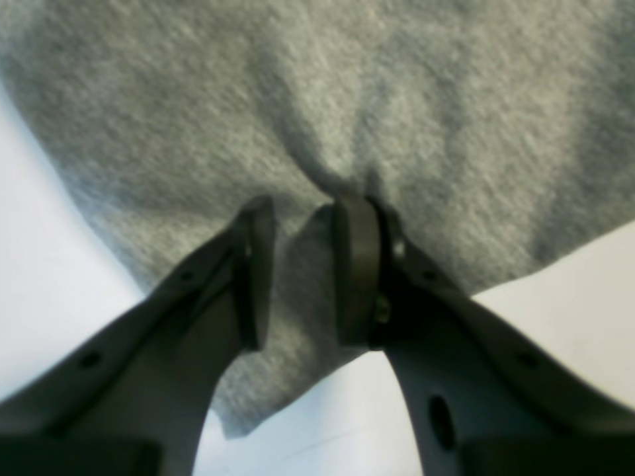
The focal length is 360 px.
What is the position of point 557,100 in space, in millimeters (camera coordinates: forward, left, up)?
(115, -76, 44)

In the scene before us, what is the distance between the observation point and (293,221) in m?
0.12

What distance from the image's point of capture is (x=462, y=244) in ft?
0.37

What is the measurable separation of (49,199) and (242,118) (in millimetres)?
72

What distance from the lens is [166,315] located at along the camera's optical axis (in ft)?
0.23

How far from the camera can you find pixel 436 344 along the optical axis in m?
0.07

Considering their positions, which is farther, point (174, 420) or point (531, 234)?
point (531, 234)

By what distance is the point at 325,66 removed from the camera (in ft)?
0.36

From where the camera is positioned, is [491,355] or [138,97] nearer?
[491,355]

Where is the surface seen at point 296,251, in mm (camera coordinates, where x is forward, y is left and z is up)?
(119, 7, -4)

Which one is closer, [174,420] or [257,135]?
[174,420]

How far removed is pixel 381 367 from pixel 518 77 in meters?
0.11

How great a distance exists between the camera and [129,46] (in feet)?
0.35

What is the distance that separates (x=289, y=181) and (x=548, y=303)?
0.11m

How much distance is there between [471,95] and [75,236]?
0.455 feet

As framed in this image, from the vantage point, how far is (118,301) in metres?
0.13

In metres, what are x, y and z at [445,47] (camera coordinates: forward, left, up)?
(0.112, -0.040, 0.059)

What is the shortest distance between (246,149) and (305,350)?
0.07m

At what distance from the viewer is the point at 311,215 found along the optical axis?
0.12 meters

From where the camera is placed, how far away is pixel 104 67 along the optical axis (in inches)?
4.26
